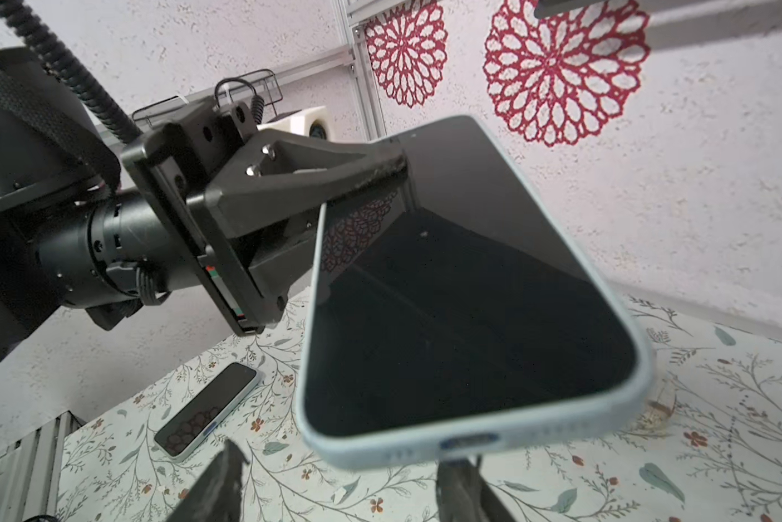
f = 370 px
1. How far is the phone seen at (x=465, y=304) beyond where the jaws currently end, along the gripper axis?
About 1.1 cm
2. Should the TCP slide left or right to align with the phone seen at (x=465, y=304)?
Right
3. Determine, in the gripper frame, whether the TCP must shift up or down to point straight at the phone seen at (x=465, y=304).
Up
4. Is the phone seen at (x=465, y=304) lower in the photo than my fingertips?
No
